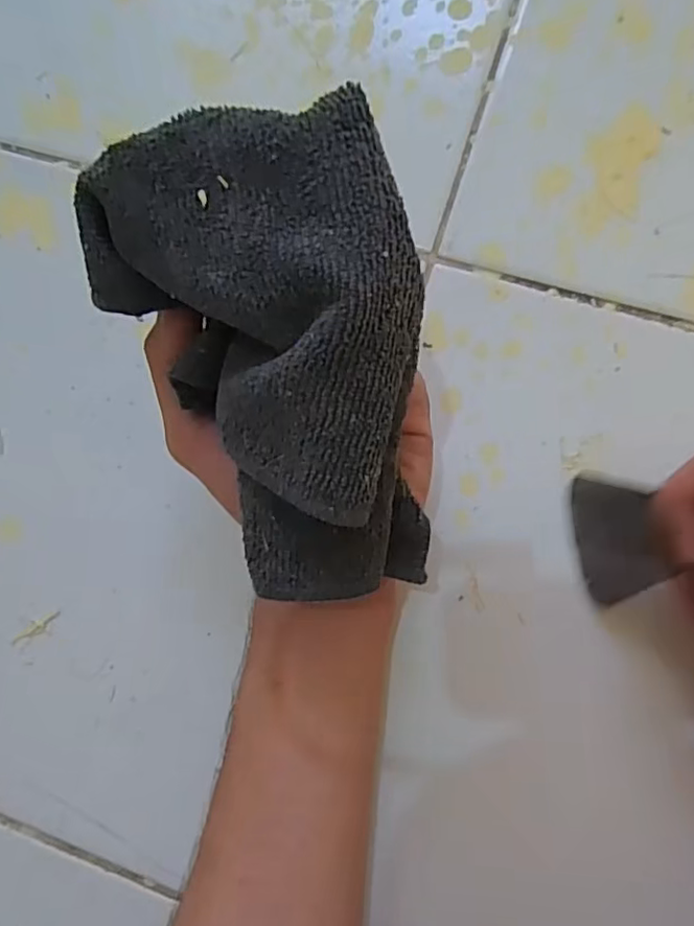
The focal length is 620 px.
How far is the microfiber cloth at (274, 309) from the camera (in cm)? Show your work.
Opposite edges: (222, 107), (319, 601)
True size ≈ 15.3 cm
Size in the image = sqrt((319 - 222)^2 + (601 - 107)^2) = 503 px
Depth = focal length * true size / size in the image = 620 * 15.3 / 503 = 18.9 cm
